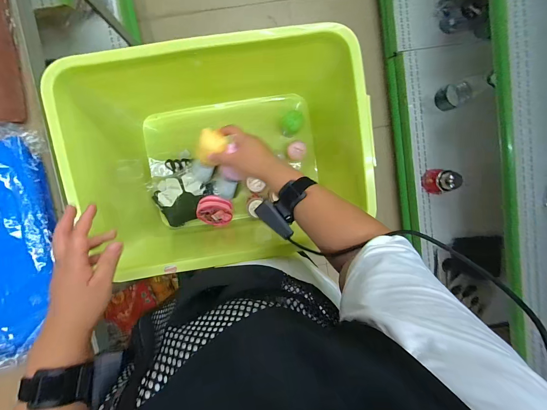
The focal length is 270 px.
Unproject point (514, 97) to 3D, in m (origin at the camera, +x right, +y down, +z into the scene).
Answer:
(0.625, -0.278, 0.705)

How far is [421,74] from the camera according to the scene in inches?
40.96

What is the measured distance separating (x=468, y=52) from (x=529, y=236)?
2.145 feet

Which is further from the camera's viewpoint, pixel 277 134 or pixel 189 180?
pixel 277 134

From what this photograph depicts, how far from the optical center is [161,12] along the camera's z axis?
3.763 feet

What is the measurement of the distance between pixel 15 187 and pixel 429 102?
1235 mm

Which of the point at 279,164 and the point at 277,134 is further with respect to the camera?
the point at 277,134

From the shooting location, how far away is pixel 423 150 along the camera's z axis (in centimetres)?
107.5

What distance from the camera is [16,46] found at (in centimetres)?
47.1

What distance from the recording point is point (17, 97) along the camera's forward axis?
1.535ft

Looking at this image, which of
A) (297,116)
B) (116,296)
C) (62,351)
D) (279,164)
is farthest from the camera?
(116,296)

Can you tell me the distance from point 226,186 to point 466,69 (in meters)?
0.99

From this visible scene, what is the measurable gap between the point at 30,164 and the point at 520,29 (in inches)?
43.09

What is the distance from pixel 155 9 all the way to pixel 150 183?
87.9cm

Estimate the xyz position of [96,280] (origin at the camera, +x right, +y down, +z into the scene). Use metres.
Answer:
(-0.212, 0.091, 0.325)

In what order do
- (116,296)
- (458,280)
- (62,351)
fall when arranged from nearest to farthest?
(62,351), (116,296), (458,280)

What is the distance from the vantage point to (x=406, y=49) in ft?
3.35

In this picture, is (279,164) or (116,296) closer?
(279,164)

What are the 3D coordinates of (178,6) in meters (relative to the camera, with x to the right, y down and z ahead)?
(-0.408, -0.852, 1.167)

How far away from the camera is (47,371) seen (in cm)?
29.0

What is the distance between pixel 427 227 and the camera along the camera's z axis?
3.677 ft

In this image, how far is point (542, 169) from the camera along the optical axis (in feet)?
2.39

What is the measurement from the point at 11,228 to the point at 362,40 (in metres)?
1.24
